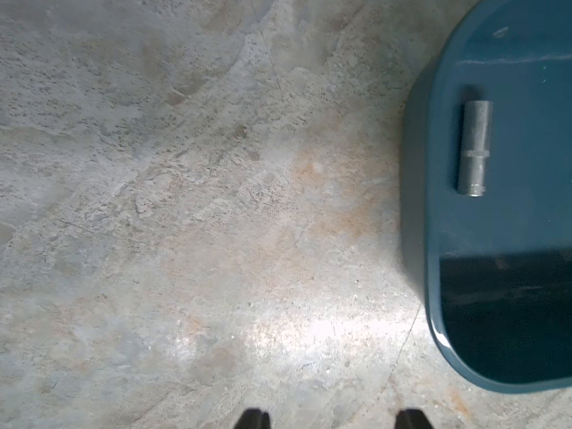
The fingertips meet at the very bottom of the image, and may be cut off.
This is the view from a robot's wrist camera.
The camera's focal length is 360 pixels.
How far forward, along the gripper's axis, is the thin socket at (477, 116) from the tips of the jaws?
137 millimetres
Vertically, in the gripper's view, how far is the thin socket at (477, 116) from the jaws' center line?
up: 47 millimetres
The thin socket at (477, 116) sideways from the fingers: how far?
right: 78 millimetres
